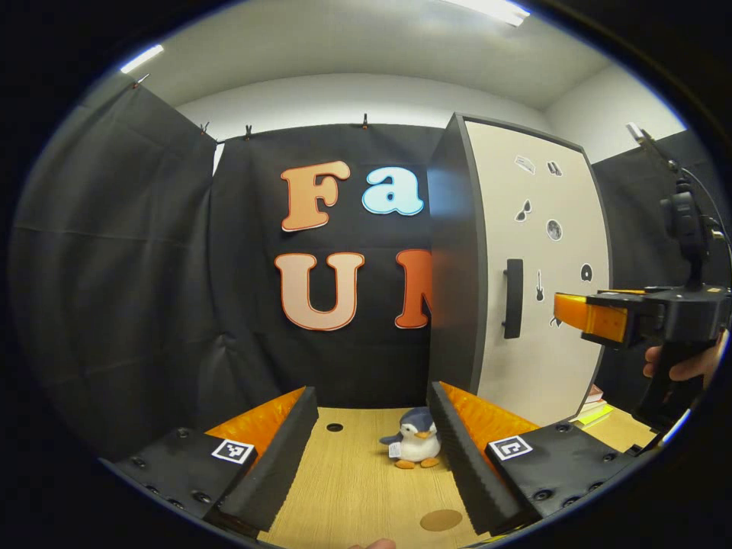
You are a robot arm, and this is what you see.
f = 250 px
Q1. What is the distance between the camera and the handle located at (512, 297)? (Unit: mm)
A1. I'd estimate 345 mm.

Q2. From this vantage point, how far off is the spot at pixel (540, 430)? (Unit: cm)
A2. The depth is 6.0 cm.

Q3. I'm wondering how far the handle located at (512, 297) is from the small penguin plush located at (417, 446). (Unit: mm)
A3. Straight line: 484 mm.

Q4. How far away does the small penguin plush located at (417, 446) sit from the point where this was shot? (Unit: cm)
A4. Close to 47.0 cm.

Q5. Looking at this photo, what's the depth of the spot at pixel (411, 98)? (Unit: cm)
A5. The camera is 91.0 cm from the spot at pixel (411, 98).

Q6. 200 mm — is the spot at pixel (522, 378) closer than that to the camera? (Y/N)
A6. N

